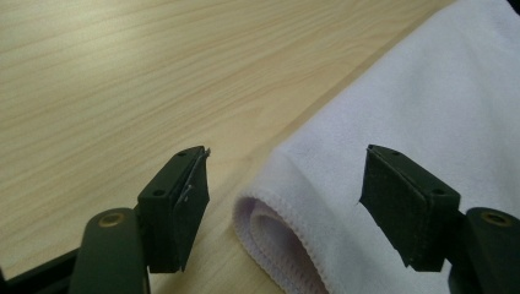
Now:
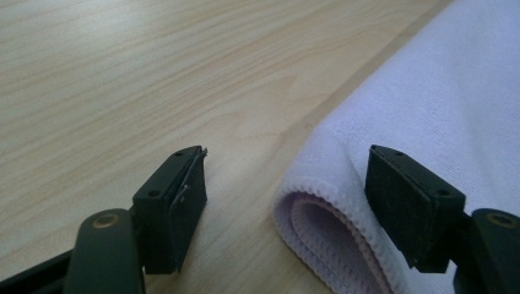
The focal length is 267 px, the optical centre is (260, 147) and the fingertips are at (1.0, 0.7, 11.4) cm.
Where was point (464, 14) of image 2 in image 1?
[414, 49]
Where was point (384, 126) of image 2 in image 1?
[332, 147]
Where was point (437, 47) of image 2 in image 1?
[384, 78]
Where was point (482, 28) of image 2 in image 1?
[430, 62]
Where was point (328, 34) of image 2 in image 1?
[294, 68]
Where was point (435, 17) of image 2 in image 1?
[390, 51]
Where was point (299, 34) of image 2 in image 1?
[268, 69]
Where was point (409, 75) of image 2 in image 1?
[357, 103]
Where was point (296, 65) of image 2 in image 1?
[264, 97]
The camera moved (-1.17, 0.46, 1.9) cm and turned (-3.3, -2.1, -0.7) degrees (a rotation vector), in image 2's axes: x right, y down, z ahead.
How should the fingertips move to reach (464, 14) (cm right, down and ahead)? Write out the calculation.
Same point in image 1: (414, 49)
Lens distortion: small
With the camera's turn undone = (414, 49) rotated by (3.3, 2.1, 0.7) degrees = (433, 31)
Shift in x = 433 − 464 = -31 px
Pixels from centre = 433 − 260 = 173 px
Depth = (focal length × move right − pixels from centre × move ahead) ÷ shift = (267 × (-1.17) − 173 × 1.9) ÷ (-31) = (-312.39 − 328.7) ÷ (-31) = -641.09 ÷ (-31) = 20.7 cm
Right of the camera ≈ 16.0 cm
Down from the camera ≈ -10.5 cm
Offset = (right, down, depth) − fingertips = (16.0, -10.5, 20.7) − (1.0, 0.7, 11.4) = (15.0, -11.2, 9.3) cm
Would closing now pinch that exact spot? no
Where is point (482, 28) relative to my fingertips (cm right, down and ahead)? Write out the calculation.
Same point in image 1: (430, 62)
Lens distortion: small
With the camera's turn undone = (430, 62) rotated by (3.3, 2.1, 0.7) degrees = (449, 45)
Shift in x = 449 − 482 = -33 px
Pixels from centre = 449 − 260 = 189 px
Depth = (focal length × move right − pixels from centre × move ahead) ÷ shift = (267 × (-1.17) − 189 × 1.9) ÷ (-33) = (-312.39 − 359.1) ÷ (-33) = -671.49 ÷ (-33) = 20.3 cm
Right of the camera ≈ 17.1 cm
Down from the camera ≈ -9.1 cm
Offset = (right, down, depth) − fingertips = (17.1, -9.1, 20.3) − (1.0, 0.7, 11.4) = (16.1, -9.8, 8.9) cm
Would closing now pinch that exact spot? no
